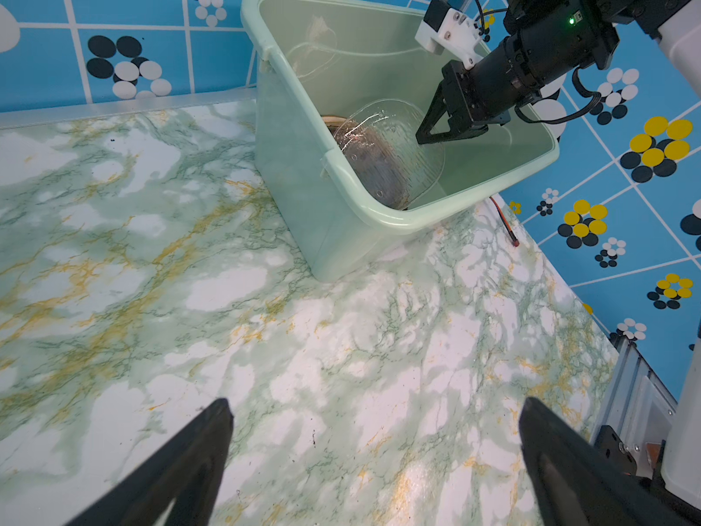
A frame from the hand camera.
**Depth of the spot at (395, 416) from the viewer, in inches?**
14.1

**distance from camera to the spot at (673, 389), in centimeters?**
56.5

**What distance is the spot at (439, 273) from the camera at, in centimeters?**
47.2

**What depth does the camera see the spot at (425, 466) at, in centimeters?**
34.8

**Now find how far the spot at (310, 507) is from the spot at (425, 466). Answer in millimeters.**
135

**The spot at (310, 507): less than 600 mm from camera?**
Yes

